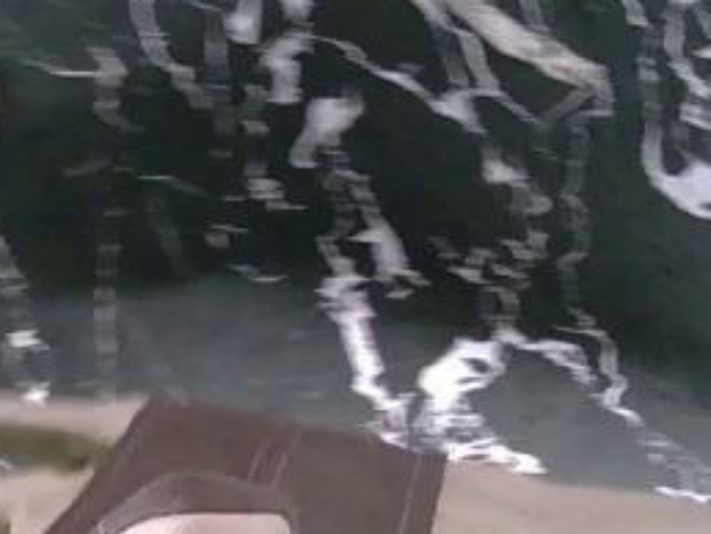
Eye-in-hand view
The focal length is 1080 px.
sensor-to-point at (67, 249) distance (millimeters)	320
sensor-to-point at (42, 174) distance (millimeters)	319
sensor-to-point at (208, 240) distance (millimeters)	314
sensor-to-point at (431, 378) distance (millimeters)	308
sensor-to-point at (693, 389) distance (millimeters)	297
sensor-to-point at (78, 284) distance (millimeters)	321
